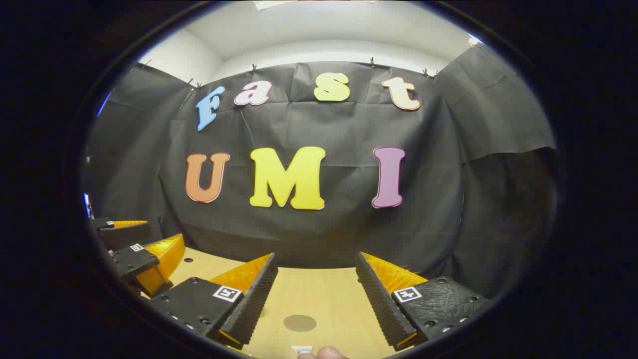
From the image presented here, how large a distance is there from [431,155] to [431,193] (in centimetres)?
23.1

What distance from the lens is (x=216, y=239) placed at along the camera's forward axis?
0.641m

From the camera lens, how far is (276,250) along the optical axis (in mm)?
663

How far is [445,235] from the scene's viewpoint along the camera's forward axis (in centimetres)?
63.5

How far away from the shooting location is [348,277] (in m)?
0.619

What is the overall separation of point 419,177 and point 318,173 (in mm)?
507

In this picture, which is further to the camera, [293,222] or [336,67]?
[336,67]

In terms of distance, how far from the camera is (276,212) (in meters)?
0.672

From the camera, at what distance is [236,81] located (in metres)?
0.735

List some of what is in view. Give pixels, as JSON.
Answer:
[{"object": "round coaster", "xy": [299, 322]}]

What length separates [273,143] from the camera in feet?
2.290

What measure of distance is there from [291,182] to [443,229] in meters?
0.848

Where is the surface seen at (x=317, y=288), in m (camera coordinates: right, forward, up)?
(-0.012, 0.529, -0.497)

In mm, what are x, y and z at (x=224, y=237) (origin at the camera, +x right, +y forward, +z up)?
(-474, 645, -300)

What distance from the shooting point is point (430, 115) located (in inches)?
28.13

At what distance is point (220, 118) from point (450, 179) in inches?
53.02
